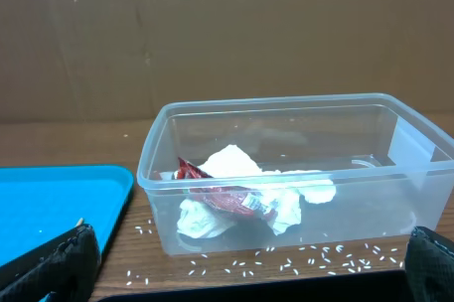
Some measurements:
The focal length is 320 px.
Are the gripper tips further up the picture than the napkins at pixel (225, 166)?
no
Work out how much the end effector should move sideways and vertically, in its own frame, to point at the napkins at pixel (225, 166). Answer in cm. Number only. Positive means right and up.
-3.6, -15.9
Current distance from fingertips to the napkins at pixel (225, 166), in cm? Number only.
34.1
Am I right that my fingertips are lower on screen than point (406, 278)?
no
